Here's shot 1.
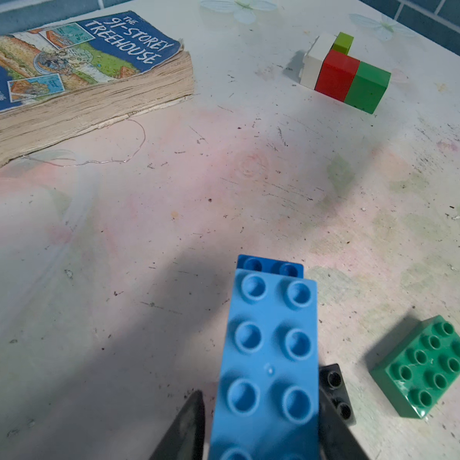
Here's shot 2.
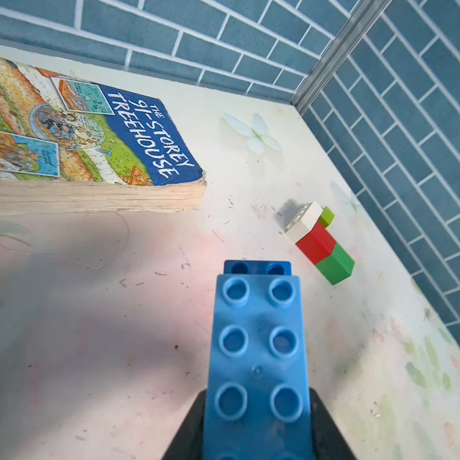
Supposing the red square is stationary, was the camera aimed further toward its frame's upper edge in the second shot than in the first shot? Yes
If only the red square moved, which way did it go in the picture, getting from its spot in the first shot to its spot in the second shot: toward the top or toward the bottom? Toward the bottom
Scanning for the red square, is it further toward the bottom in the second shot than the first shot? Yes
